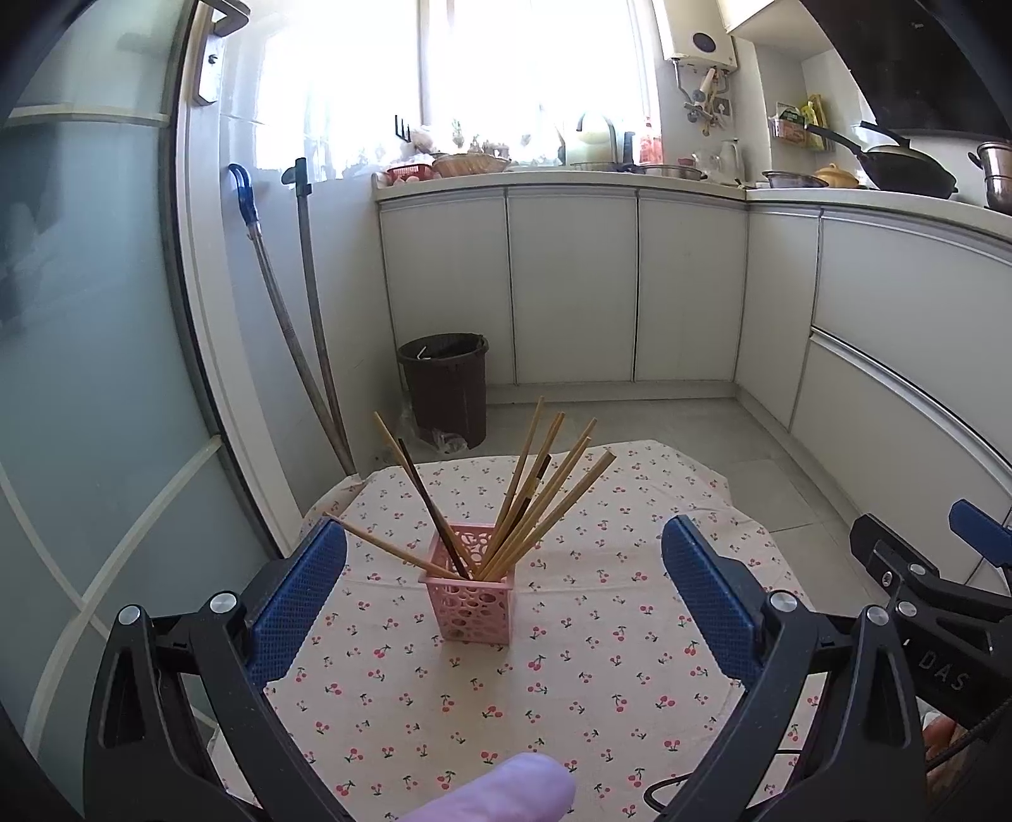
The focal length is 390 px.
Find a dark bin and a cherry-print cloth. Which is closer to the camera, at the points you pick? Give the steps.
Dark bin: pixel (444, 367), depth ≈ 99.5 cm
Cherry-print cloth: pixel (606, 680), depth ≈ 28.4 cm
Compare the depths: 28.4 < 99.5
Answer: cherry-print cloth
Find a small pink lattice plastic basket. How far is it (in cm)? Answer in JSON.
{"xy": [472, 612], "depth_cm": 30.8}
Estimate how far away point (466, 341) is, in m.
1.190
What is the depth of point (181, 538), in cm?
27.1
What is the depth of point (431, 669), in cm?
30.4
